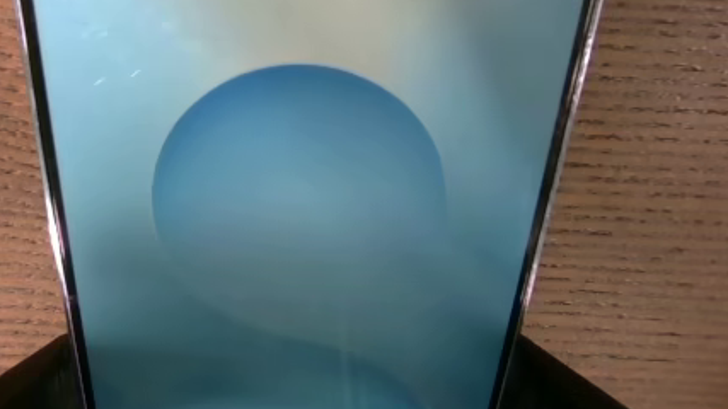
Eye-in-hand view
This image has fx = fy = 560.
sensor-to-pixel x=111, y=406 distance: 8.3 centimeters
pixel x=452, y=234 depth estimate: 7.5 centimeters
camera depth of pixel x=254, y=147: 6.7 centimeters
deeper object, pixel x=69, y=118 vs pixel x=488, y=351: pixel x=488, y=351
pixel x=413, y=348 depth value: 8.3 centimeters
